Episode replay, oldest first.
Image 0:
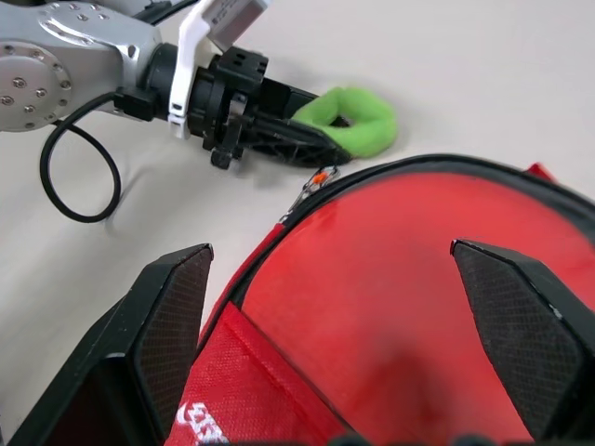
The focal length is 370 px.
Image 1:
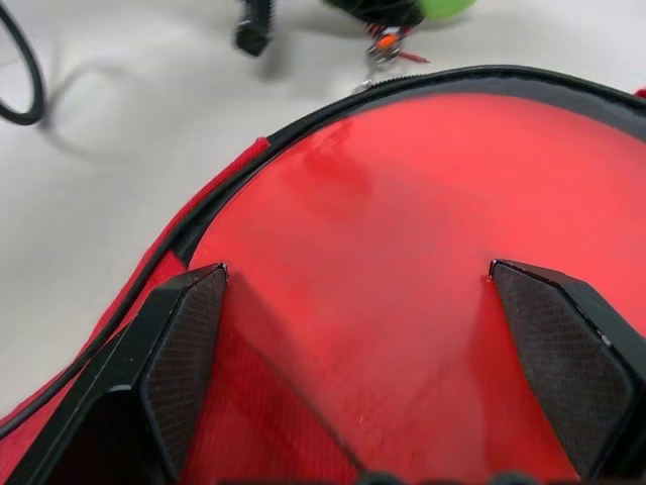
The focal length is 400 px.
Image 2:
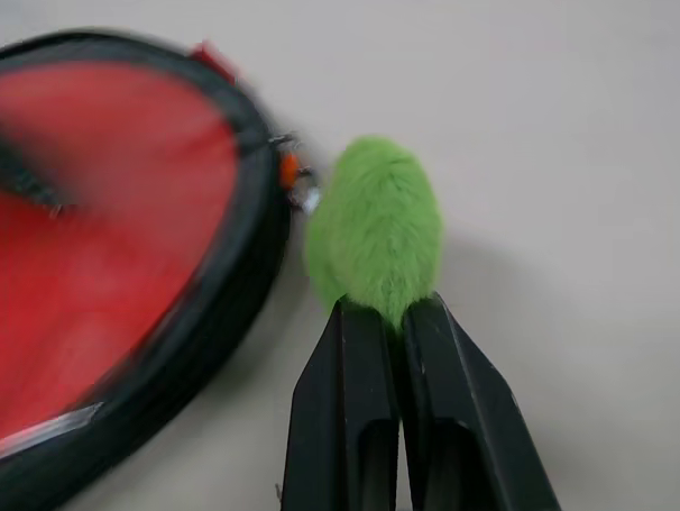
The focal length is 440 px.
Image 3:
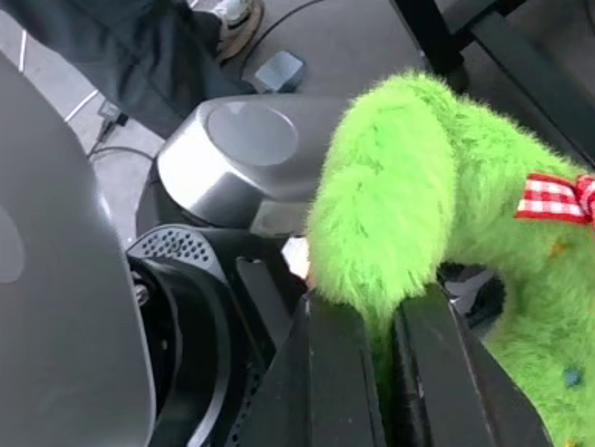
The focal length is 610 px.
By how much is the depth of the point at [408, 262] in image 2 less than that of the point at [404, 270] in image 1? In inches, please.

0.9 inches

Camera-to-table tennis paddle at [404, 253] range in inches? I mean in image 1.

approximately 4.2 inches

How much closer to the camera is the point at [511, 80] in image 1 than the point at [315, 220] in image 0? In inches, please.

2.7 inches

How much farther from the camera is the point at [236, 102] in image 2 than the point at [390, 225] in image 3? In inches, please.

3.8 inches

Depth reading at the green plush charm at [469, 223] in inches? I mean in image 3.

approximately 4.6 inches

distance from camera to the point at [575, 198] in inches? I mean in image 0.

approximately 7.3 inches

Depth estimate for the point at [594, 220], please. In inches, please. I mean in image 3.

approximately 4.9 inches

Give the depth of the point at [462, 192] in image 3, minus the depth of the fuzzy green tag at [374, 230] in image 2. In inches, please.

1.1 inches

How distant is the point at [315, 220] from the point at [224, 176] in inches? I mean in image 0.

approximately 4.2 inches

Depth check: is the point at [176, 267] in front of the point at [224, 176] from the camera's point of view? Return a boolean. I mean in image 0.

true

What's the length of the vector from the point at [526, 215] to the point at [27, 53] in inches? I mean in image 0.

approximately 11.0 inches

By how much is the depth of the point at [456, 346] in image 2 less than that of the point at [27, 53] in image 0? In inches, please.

5.0 inches

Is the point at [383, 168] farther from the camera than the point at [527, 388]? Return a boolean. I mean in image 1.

true

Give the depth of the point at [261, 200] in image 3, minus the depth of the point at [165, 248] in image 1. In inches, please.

10.2 inches

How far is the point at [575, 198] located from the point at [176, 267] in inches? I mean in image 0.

approximately 7.9 inches

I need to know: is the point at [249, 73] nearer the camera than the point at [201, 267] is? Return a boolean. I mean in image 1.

false

